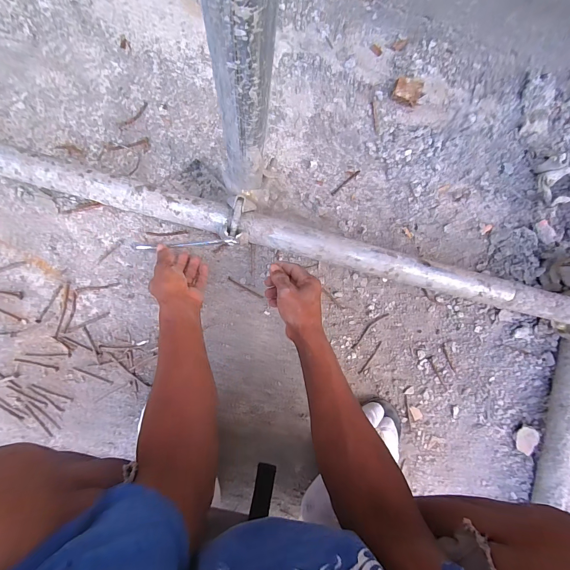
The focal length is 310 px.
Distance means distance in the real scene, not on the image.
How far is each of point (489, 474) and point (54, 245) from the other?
37.23 inches

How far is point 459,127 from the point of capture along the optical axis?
0.62 metres

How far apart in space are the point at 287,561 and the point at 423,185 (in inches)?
24.34

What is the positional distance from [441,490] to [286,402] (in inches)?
14.18

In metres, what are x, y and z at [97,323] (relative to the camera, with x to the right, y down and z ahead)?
(-0.335, 0.069, 0.562)

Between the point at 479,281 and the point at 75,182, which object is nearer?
the point at 75,182

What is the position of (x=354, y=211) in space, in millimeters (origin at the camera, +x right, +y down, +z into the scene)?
(136, -144, 613)

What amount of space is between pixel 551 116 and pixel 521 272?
0.33 metres

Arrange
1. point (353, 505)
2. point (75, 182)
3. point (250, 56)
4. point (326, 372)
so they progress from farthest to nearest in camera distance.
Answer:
point (75, 182), point (326, 372), point (353, 505), point (250, 56)

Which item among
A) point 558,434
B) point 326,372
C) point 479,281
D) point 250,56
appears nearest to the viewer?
point 250,56

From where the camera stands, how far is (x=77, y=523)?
0.21 meters

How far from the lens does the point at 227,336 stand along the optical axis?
0.59m

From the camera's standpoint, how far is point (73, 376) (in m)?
0.56

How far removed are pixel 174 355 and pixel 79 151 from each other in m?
0.44

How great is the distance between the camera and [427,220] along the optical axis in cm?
62.5

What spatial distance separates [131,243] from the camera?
0.56 meters

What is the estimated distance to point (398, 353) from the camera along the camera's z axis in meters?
0.62

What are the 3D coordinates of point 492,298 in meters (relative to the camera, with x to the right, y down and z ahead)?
(0.350, 0.023, 0.529)

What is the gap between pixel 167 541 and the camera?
0.23 meters

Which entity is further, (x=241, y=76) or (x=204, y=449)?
(x=204, y=449)

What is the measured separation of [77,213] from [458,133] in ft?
2.43

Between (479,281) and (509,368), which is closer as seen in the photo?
(479,281)

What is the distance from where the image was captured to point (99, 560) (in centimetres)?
19.1
